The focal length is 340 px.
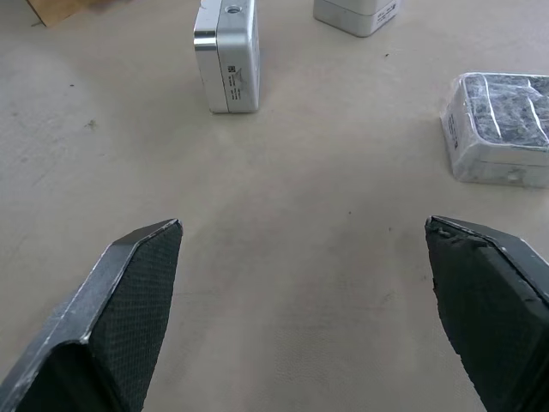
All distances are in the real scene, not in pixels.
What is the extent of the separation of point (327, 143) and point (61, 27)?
0.195 m

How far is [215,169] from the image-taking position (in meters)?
0.144

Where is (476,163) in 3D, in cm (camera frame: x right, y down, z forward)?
(7.7, -1.5, 12.6)

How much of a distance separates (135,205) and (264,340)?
7.3 centimetres

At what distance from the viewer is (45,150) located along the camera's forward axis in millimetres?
157

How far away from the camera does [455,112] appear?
0.459 ft

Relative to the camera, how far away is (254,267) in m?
0.117

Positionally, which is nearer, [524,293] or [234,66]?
[524,293]

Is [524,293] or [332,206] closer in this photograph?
[524,293]

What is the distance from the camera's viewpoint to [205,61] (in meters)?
0.146

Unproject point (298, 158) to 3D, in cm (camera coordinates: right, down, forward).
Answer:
(1.2, -2.0, 14.4)

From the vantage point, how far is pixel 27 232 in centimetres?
13.0

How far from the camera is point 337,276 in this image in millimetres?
113

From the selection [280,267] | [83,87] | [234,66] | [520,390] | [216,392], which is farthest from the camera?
[83,87]

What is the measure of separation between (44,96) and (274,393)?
18.5 centimetres

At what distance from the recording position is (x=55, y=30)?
217 mm

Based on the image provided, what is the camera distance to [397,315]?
104mm

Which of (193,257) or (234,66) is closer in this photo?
(193,257)

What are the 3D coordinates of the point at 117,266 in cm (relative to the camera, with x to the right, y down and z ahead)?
(-3.0, 1.2, 6.7)

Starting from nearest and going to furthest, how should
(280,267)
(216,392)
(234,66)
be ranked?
(216,392)
(280,267)
(234,66)

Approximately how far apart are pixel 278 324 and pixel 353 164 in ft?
0.235

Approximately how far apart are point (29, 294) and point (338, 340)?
0.340 ft

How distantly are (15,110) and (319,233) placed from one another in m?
0.169
